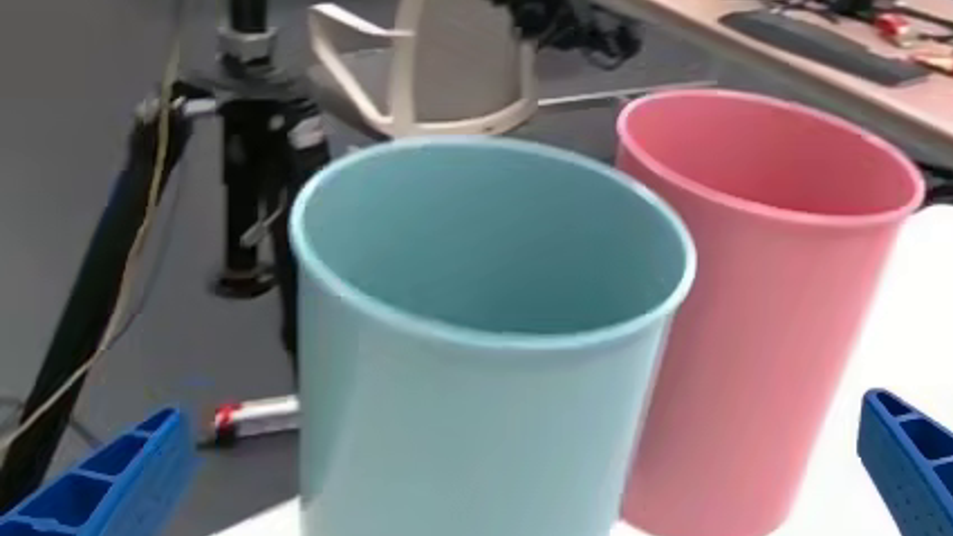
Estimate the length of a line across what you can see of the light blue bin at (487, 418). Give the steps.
Real span ≈ 13.8 cm
Edge pixels: (300, 437), (639, 427)
Span in the image = √((639 - 300)² + (437 - 427)²) = 339 px
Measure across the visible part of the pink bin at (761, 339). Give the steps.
Real span ≈ 26.0 cm
Edge pixels: (770, 99), (770, 532)
Span in the image = 532 - 99 = 433 px
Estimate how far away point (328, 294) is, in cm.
30.8
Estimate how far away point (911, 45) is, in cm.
197.8
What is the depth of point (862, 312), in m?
0.46
